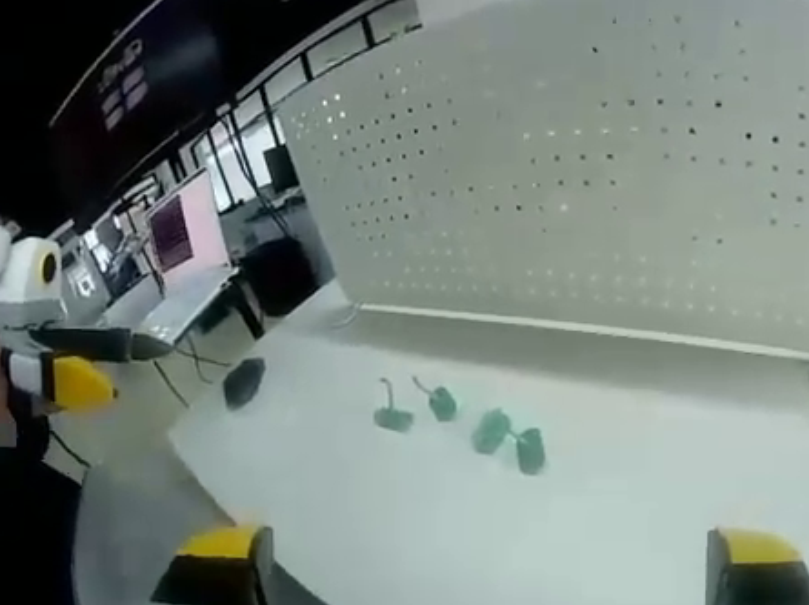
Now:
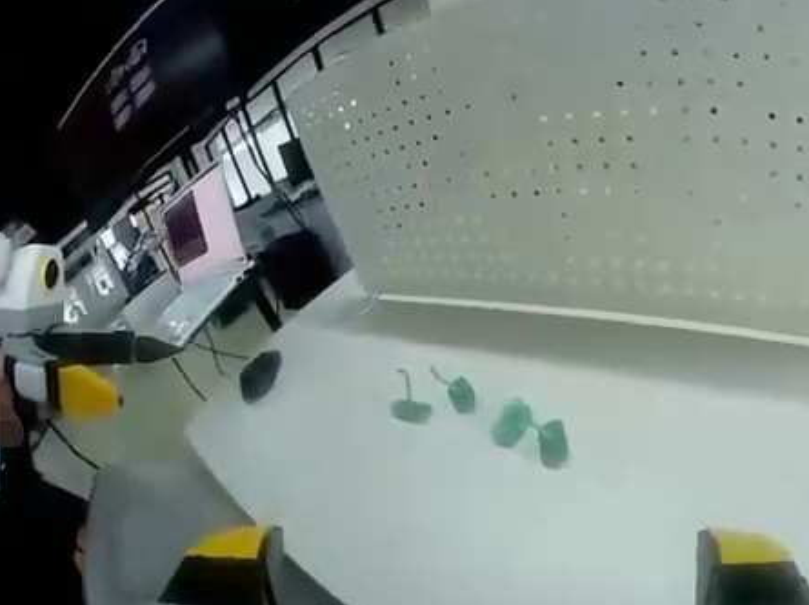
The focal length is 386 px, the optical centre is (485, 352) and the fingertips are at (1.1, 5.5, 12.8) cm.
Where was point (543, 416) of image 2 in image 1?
[521, 424]
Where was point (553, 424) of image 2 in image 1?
[530, 432]
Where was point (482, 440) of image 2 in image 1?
[463, 448]
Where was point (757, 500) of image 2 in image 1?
[736, 507]
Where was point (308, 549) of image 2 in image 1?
[294, 556]
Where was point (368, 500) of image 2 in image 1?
[352, 506]
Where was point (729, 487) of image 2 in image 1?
[708, 495]
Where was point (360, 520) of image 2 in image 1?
[345, 526]
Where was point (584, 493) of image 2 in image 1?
[563, 502]
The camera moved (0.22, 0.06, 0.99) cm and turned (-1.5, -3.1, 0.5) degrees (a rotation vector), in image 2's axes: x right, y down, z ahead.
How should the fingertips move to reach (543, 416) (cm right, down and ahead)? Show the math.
Match in image 1: (521, 424)
Lens distortion: small
Corrected for the turn = (521, 424) rotated by (1.5, 3.1, -0.5) degrees = (543, 414)
Shift in y = 414 − 416 = -2 px, too small to triangulate
Depth ≈ 34.3 cm
Right of the camera ≈ 5.3 cm
Down from the camera ≈ 5.8 cm
From the fingertips = (right, down, depth) − fingertips = (5.3, 5.8, 34.3) − (1.1, 5.5, 12.8) = (4.2, 0.3, 21.5) cm
Would the fingertips close on that exact spot? no
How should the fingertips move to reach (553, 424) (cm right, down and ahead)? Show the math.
Match in image 1: (530, 432)
Lens distortion: small
Corrected for the turn = (530, 432) rotated by (1.5, 3.1, -0.5) degrees = (552, 422)
Shift in y = 422 − 424 = -2 px, too small to triangulate
Depth ≈ 32.5 cm
Right of the camera ≈ 5.9 cm
Down from the camera ≈ 6.2 cm
From the fingertips = (right, down, depth) − fingertips = (5.9, 6.2, 32.5) − (1.1, 5.5, 12.8) = (4.8, 0.7, 19.7) cm
Would the fingertips close on that exact spot? no
